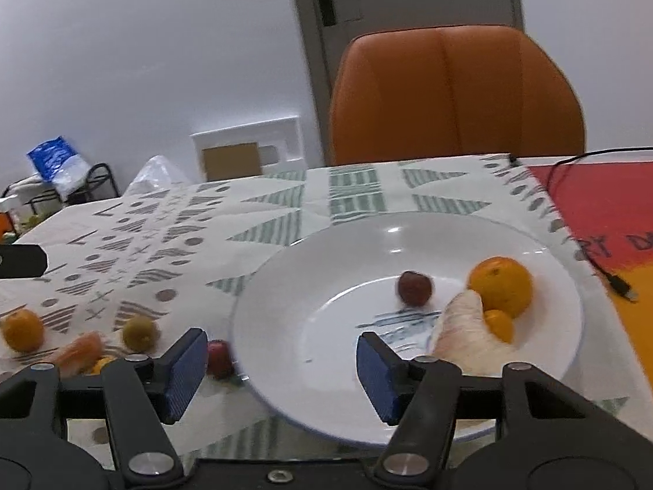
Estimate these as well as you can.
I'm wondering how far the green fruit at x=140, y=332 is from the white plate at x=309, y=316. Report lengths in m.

0.119 meters

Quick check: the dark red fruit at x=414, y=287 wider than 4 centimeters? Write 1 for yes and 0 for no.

0

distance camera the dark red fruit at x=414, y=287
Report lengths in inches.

10.6 inches

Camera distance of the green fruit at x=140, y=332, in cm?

29.1 centimeters

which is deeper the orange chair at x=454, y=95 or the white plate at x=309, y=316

the orange chair

